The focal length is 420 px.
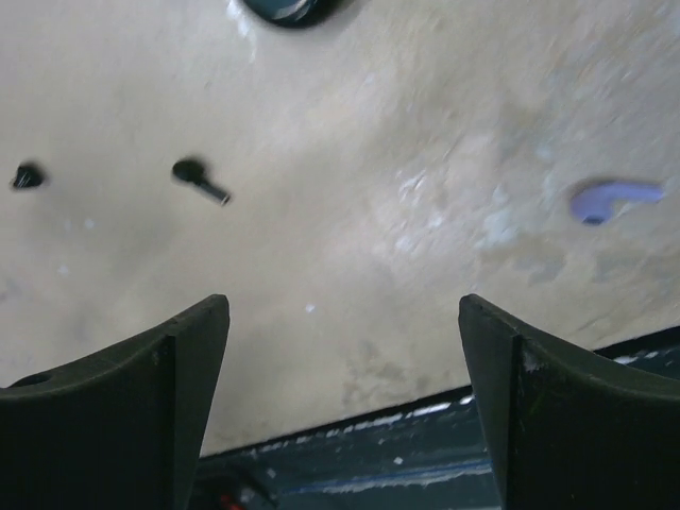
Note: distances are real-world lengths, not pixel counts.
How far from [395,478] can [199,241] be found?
9.73 inches

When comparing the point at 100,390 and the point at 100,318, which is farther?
the point at 100,318

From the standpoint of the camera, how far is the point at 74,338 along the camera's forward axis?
0.386 metres

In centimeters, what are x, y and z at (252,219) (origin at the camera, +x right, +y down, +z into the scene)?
(-5.4, -2.3, 23.8)

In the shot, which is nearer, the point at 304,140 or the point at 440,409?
the point at 304,140

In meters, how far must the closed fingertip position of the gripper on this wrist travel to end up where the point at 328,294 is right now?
0.105

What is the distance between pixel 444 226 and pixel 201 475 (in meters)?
0.415

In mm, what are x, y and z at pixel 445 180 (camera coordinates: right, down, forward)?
(45, -37, 190)

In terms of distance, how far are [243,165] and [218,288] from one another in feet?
0.326

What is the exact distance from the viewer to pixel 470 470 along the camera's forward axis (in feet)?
0.991

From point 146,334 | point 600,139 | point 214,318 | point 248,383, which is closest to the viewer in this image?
point 146,334

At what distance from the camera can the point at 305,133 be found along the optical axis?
19.7cm

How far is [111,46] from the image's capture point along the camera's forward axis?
0.202 m

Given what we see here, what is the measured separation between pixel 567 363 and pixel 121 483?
0.302ft

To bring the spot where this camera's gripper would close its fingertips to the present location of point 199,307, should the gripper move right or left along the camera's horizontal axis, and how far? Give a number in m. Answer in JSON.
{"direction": "left", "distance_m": 0.044}

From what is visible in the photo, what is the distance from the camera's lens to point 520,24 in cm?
14.8

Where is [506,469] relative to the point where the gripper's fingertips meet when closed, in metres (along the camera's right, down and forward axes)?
(0.043, 0.039, -0.042)

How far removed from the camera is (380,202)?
206 mm

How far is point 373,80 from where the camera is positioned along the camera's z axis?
0.174 meters

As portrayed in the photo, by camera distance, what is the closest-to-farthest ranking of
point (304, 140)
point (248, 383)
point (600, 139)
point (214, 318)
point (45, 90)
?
point (214, 318) < point (600, 139) < point (304, 140) < point (45, 90) < point (248, 383)

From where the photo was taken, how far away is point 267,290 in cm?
26.8

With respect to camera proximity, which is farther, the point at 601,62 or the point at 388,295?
the point at 388,295

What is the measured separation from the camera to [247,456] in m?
0.412

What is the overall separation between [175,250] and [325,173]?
12.6 centimetres

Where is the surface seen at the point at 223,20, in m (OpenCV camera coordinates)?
(-0.053, -0.104, 0.178)

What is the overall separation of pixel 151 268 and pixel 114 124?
10.2cm

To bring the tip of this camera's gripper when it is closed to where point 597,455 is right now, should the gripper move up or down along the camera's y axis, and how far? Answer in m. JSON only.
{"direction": "down", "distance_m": 0.017}
